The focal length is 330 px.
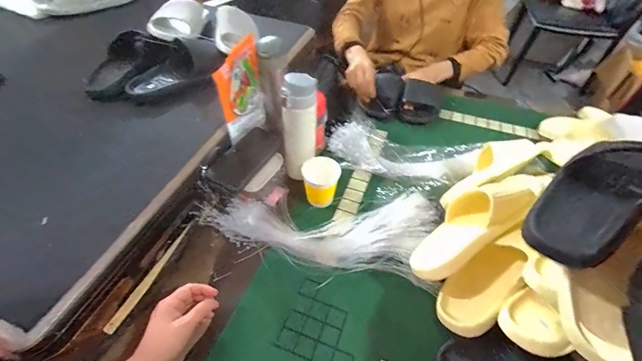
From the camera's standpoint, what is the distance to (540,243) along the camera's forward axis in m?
0.356

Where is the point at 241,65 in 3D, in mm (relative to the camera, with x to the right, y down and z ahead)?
(-156, -228, 644)

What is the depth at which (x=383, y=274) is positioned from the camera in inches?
21.52

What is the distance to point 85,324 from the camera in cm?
44.8

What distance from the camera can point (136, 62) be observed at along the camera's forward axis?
0.740 meters

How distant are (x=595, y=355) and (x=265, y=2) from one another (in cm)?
152.4

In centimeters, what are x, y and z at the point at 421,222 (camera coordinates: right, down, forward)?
(19.2, 8.1, 62.2)

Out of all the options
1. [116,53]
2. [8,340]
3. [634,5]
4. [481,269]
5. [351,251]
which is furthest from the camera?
[634,5]

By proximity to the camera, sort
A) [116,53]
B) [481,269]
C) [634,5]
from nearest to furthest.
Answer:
[481,269]
[116,53]
[634,5]

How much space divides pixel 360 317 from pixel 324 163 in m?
0.274

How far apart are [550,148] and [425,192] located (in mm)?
250

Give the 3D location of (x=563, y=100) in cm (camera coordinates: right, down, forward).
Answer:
(163.6, -53.9, 219.9)

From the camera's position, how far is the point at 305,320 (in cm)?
50.6

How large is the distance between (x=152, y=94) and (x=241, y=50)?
0.233 m

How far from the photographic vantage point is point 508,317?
445 mm

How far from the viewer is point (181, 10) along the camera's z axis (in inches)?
31.89

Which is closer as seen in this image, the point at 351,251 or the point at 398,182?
the point at 351,251

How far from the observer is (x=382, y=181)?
0.687 metres

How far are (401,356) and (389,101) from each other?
59.6 cm

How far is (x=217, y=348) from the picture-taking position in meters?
0.477

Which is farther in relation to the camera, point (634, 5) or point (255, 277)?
point (634, 5)

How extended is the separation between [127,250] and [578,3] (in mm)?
2625

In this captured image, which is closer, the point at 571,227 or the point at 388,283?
the point at 571,227
